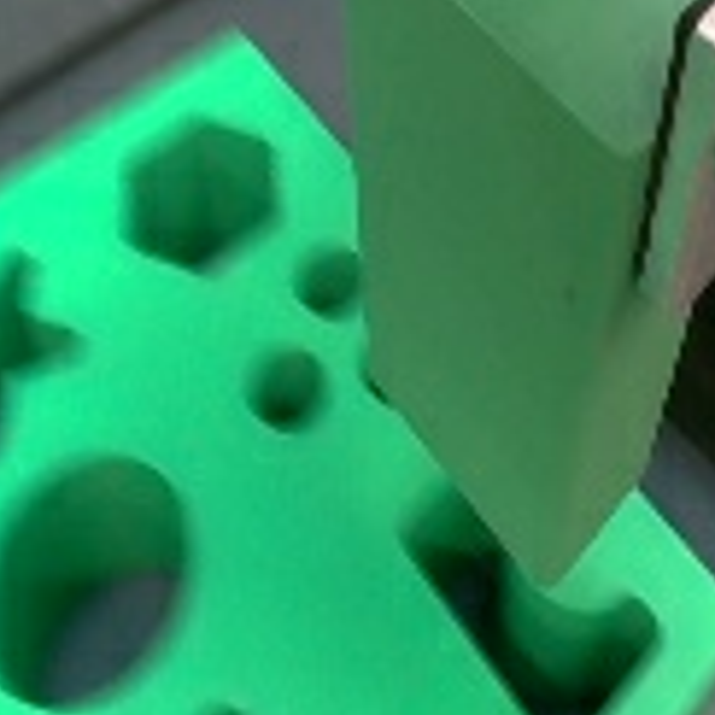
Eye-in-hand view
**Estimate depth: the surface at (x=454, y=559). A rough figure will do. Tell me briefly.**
Roughly 27 cm.

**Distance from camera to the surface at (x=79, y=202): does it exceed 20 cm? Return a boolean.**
True

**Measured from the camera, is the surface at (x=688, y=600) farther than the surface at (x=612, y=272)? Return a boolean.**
True

